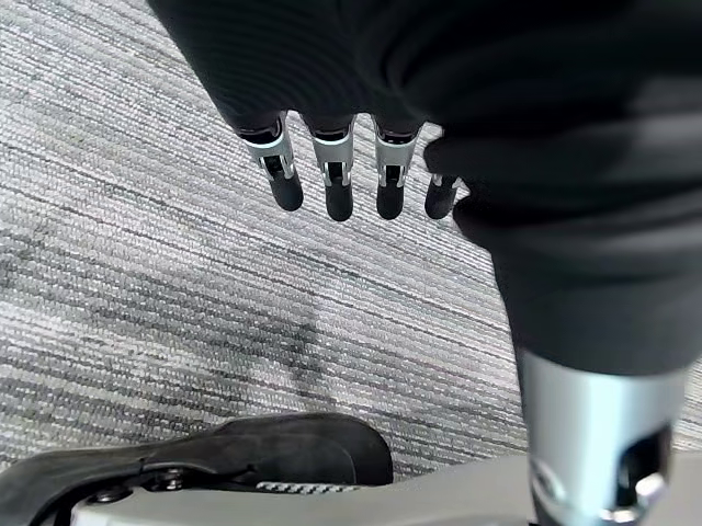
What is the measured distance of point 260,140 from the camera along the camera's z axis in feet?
0.415

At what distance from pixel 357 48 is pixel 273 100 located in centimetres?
3.1

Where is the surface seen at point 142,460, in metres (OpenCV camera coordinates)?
(-0.105, 0.087, 0.167)

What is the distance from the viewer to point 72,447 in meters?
0.201

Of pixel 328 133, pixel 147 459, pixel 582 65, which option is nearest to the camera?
pixel 582 65

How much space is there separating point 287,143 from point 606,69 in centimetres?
11.4

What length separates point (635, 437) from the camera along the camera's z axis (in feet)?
0.199

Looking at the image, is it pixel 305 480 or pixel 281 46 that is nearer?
pixel 281 46

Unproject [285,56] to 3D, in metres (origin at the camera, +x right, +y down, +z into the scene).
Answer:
(-0.015, -0.046, 0.071)

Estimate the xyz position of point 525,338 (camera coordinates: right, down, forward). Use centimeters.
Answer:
(3.2, 1.1, 6.5)

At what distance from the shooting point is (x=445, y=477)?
143 millimetres

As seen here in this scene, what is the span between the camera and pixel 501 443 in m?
0.314

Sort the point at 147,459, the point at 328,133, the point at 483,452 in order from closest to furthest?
the point at 328,133 < the point at 147,459 < the point at 483,452

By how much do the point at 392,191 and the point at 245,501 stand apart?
0.159m

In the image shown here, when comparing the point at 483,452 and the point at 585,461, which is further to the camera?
the point at 483,452

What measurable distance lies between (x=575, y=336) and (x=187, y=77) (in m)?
0.357

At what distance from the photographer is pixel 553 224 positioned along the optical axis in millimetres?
52

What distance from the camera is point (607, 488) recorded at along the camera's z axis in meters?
0.065

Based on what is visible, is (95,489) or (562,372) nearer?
(562,372)

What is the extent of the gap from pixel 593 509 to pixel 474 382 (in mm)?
266

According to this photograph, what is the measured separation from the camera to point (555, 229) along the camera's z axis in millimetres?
51

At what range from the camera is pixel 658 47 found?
0.129ft
